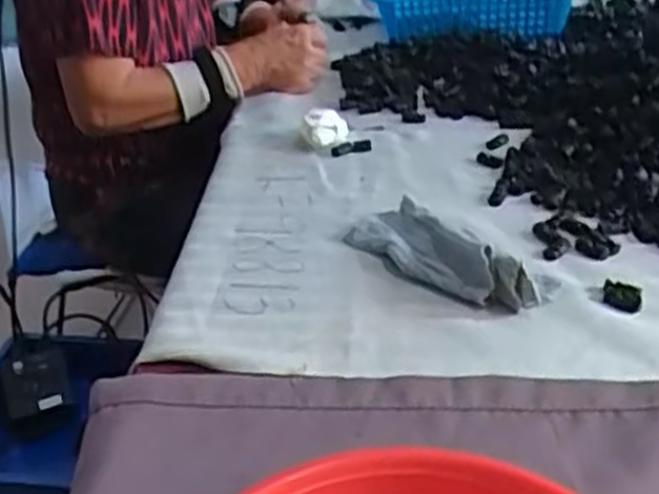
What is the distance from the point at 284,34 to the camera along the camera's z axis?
3.363ft

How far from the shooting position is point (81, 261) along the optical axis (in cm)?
115.6

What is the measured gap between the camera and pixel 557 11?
1.16 metres

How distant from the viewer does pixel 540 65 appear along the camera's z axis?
38.77 inches

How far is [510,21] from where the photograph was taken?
1.18 m

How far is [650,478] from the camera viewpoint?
18.47 inches

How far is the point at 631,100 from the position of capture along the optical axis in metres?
0.84

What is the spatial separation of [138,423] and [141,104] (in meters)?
0.56

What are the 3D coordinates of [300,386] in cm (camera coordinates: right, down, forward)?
(-2.0, 9.3, 56.0)

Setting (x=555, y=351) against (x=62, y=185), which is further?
(x=62, y=185)

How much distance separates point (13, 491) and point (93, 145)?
42.5 cm

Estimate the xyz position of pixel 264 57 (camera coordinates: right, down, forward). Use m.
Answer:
(-0.080, -0.233, 1.025)

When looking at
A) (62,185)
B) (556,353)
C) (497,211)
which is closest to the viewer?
(556,353)

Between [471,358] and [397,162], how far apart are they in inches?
13.44

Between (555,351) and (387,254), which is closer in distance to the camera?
(555,351)

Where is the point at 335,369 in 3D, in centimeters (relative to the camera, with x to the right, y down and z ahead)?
(0.4, 8.5, 57.7)

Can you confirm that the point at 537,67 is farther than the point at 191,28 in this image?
No

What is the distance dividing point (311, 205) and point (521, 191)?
0.20 meters

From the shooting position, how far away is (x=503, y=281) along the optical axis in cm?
61.4

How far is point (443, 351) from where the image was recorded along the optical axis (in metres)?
0.59

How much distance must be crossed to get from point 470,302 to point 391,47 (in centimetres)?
61.1

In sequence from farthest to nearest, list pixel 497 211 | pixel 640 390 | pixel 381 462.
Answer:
pixel 497 211 → pixel 640 390 → pixel 381 462

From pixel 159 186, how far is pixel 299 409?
0.63 metres
